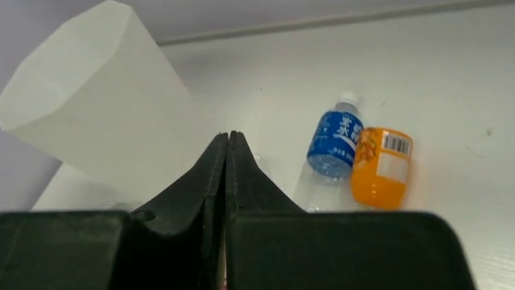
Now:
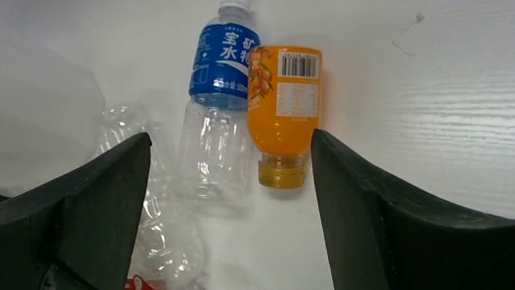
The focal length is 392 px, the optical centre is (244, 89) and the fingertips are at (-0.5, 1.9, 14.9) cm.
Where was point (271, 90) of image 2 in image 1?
[374, 157]
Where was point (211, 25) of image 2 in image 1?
[331, 111]
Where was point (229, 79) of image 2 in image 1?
[341, 148]
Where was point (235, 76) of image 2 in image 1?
[346, 147]
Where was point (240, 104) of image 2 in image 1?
[346, 168]
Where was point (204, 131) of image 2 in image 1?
[311, 186]
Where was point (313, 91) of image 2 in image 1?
[404, 164]
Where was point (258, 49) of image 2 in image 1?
[368, 129]
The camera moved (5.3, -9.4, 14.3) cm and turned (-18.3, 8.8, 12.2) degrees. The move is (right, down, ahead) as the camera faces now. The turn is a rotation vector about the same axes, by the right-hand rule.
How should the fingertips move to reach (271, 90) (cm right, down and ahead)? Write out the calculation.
In image 1: (374, 157)
Lens distortion: small
With the camera's turn undone = (374, 157) rotated by (18.3, -8.8, -12.2) degrees = (308, 9)
Parallax in y = 9 - 90 = -81 px
Pixels from centre = 9 - 89 = -80 px
Depth = (focal length * move down - pixels from centre * move ahead) / parallax = (392 * (-9.4) - (-80) * 14.3) / (-81) = (-3684.8 - (-1144)) / (-81) = -2540.8 / (-81) = 31.4 cm
Right of the camera = (x - centre x) * depth / focal length = (271 - 244) * 31.4 / 392 = 2.2 cm
Down from the camera = (y - centre y) * depth / focal length = (90 - 89) * 31.4 / 392 = 0.1 cm
From the fingertips = (right, down, depth) - fingertips = (2.2, 0.1, 31.4) - (-0.5, 1.9, 14.9) = (2.7, -1.8, 16.5) cm
Between the fingers? no
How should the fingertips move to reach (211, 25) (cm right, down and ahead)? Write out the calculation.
In image 1: (331, 111)
Lens distortion: small
With the camera's turn undone = (331, 111) rotated by (18.3, -8.8, -12.2) degrees = (261, -28)
Parallax in y = -28 - 25 = -53 px
Pixels from centre = -28 - 89 = -117 px
Depth = (focal length * move down - pixels from centre * move ahead) / parallax = (392 * (-9.4) - (-117) * 14.3) / (-53) = (-3684.8 - (-1673.1)) / (-53) = -2011.7 / (-53) = 38.0 cm
Right of the camera = (x - centre x) * depth / focal length = (211 - 244) * 38.0 / 392 = -3.2 cm
Down from the camera = (y - centre y) * depth / focal length = (25 - 89) * 38.0 / 392 = -6.2 cm
From the fingertips = (right, down, depth) - fingertips = (-3.2, -6.2, 38.0) - (-0.5, 1.9, 14.9) = (-2.7, -8.1, 23.1) cm
Between the fingers? no
